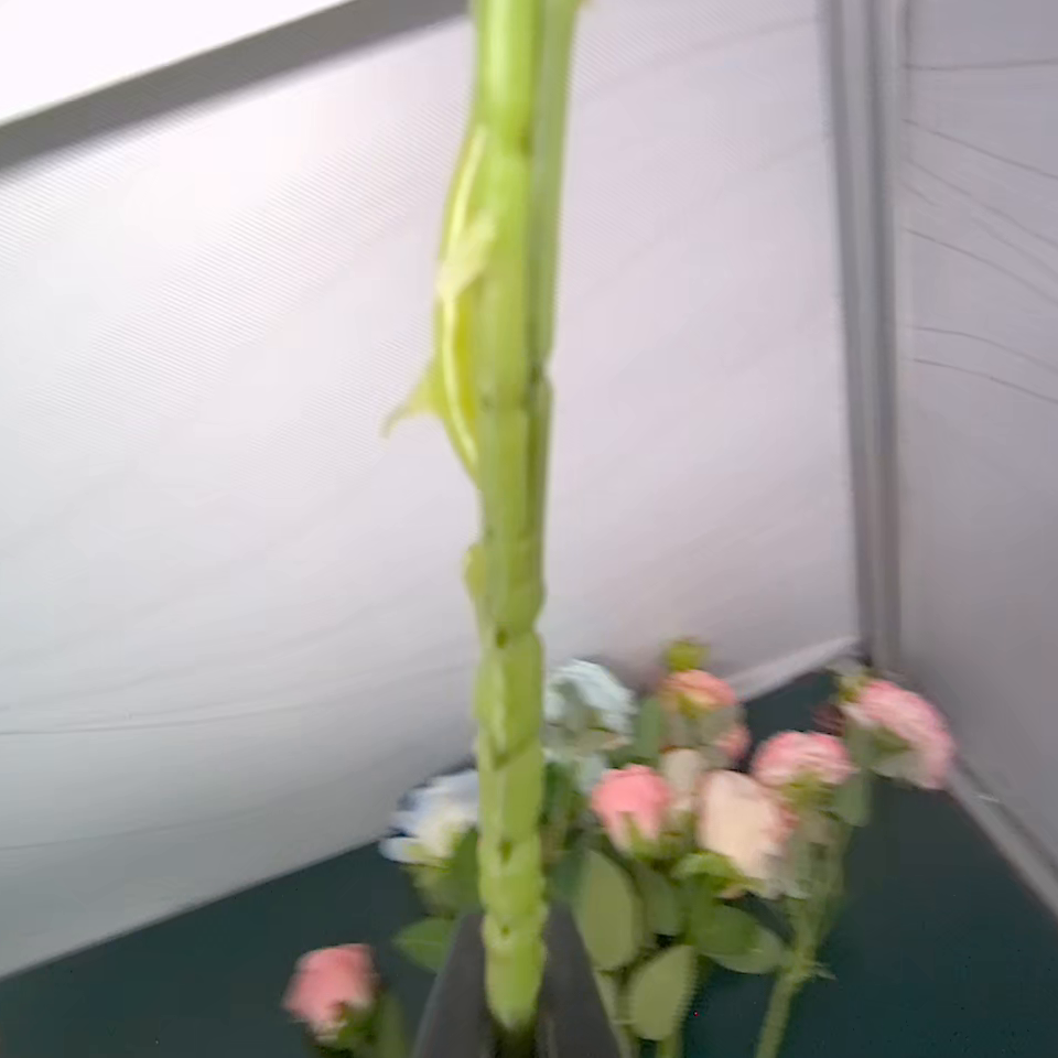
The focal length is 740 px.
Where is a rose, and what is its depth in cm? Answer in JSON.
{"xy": [334, 975], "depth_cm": 52.4}
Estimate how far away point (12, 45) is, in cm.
37.2
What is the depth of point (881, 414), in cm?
57.6
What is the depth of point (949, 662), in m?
0.594
